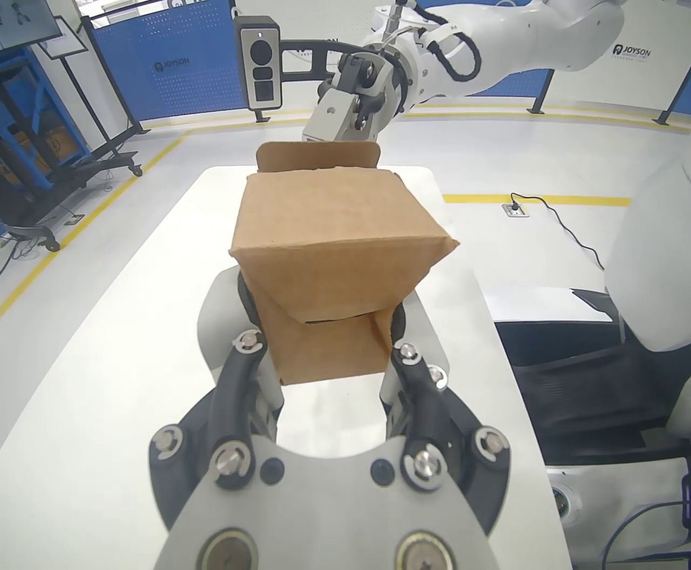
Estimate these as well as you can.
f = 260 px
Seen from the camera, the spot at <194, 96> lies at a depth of 271.2 cm.
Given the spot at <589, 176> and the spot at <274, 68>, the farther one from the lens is the spot at <589, 176>.
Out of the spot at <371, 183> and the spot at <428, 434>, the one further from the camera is the spot at <371, 183>.
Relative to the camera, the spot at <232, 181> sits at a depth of 63.4 cm.
